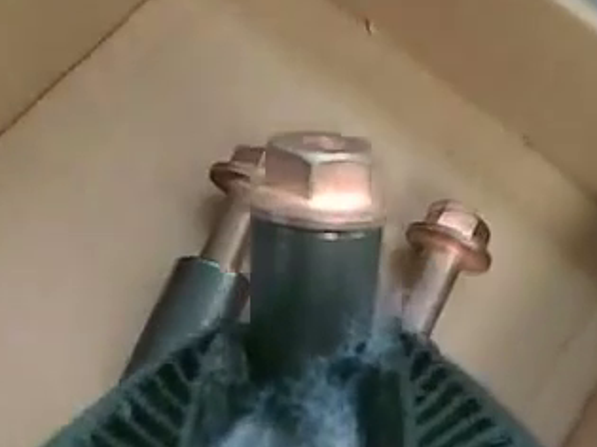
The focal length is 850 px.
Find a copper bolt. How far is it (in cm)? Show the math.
Location: (452, 237)
Edges: (418, 267), (484, 271)
Size in pixels = √((484 − 418)² + (271 − 267)²) = 66 px
True size ≈ 1.6 cm
Distance from the camera = focal length × true size ÷ size in pixels = 850 × 1.6 ÷ 66 = 20.6 cm
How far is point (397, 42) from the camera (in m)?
0.23
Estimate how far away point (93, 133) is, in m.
0.21
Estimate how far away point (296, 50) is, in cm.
22.4
